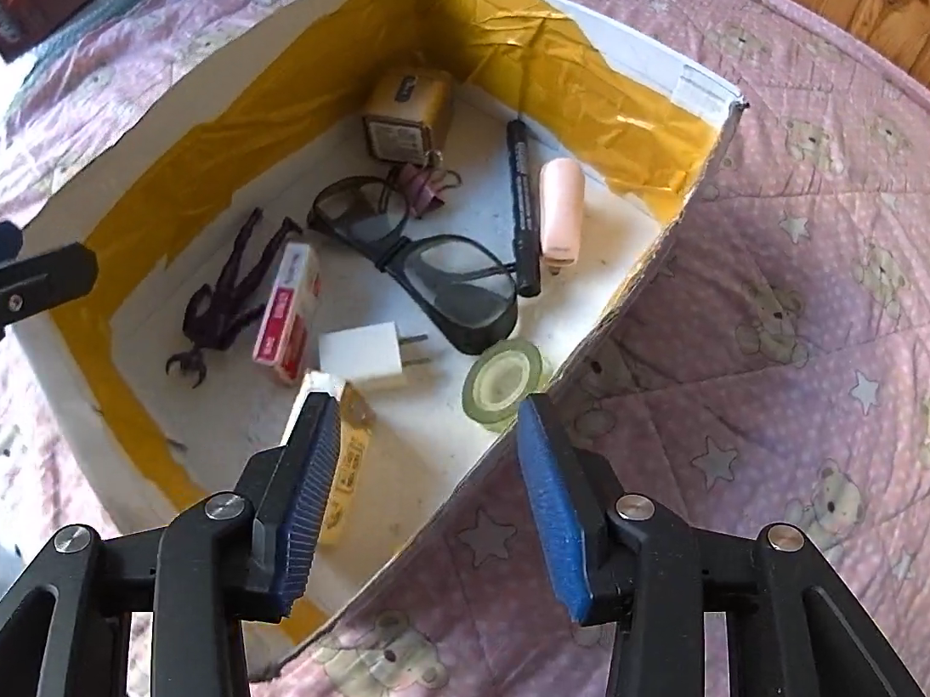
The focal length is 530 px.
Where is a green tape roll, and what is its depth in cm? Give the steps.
Pixel: (507, 373)
Edge pixels: (470, 417), (533, 344)
Size in pixels = √((533 - 470)² + (417 - 344)²) = 96 px
True size ≈ 4.9 cm
Depth = focal length · true size / size in pixels = 530 · 4.9 / 96 = 27.1 cm
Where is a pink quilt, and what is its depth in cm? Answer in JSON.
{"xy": [852, 354], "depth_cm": 25.5}
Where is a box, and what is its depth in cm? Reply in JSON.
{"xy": [261, 123], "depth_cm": 29.7}
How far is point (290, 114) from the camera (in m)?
0.310
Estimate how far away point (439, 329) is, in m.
0.279
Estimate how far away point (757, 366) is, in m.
0.261
